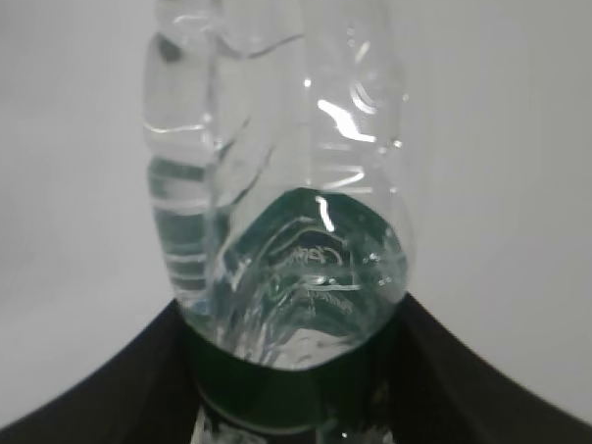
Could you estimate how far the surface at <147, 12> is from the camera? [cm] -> 34
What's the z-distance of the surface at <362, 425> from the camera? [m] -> 0.11
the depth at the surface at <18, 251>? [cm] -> 26
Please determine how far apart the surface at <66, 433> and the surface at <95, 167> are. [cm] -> 27
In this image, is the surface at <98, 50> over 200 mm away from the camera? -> Yes.
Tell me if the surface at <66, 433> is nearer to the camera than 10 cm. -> Yes.
